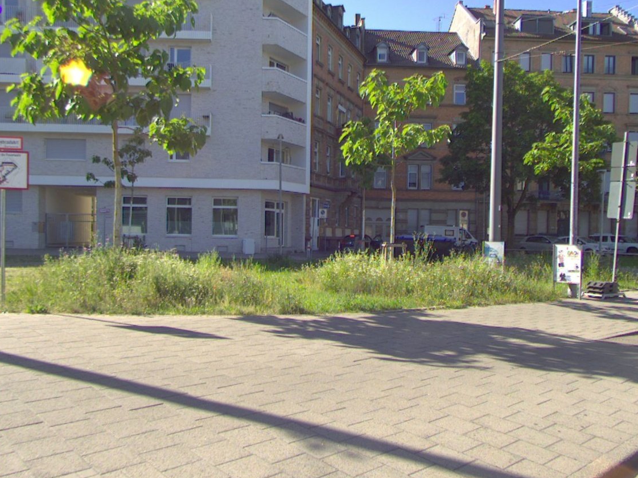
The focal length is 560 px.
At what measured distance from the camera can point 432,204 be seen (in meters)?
50.5

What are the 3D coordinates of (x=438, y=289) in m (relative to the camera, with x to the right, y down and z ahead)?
(2.46, 1.00, 11.85)

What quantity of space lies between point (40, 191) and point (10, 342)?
3091cm

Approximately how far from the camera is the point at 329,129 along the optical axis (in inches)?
1625

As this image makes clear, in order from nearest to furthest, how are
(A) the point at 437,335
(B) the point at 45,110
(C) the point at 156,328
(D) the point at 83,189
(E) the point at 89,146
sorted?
(C) the point at 156,328 → (A) the point at 437,335 → (B) the point at 45,110 → (E) the point at 89,146 → (D) the point at 83,189

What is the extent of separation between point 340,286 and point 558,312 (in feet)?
14.8

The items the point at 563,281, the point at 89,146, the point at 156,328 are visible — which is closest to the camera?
the point at 156,328

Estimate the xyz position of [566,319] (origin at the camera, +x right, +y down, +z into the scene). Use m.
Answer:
(4.27, 1.35, 10.05)

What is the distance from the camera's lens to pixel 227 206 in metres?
34.5

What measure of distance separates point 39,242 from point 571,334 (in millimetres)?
32508

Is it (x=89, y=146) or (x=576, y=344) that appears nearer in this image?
(x=576, y=344)

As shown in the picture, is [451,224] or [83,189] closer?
[83,189]

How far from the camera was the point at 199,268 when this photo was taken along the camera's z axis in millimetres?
11913

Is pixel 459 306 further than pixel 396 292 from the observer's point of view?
No

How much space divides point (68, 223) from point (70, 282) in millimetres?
28119

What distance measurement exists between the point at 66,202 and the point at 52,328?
34248 millimetres

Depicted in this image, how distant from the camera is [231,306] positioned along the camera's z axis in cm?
920

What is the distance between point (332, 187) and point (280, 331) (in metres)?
34.7

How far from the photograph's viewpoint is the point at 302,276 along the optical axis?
14.5m

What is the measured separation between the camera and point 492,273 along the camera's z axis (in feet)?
45.2

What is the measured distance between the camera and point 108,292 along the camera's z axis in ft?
31.9

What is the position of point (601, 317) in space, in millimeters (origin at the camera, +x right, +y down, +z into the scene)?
(5091, 1368, 10521)

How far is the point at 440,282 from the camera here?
12.4 m
